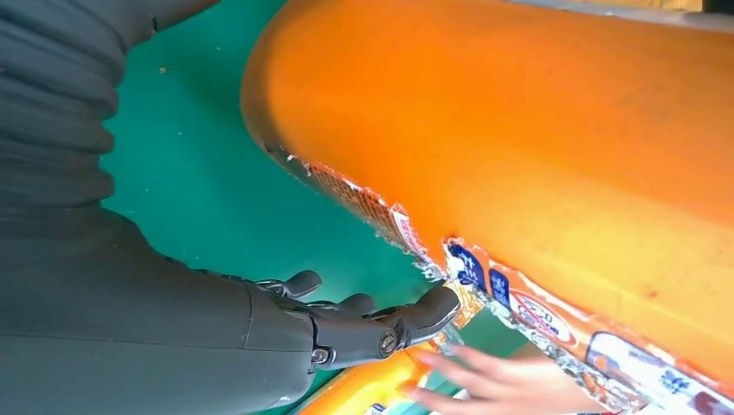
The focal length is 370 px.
Input: If you measured from the camera, would the point at <153, 227> or the point at <319, 207> be closer?
Output: the point at <153, 227>
Input: Give the depth of the point at <318, 201> relative to the camera. Say it as you would aloud.
Output: twenty-nine centimetres
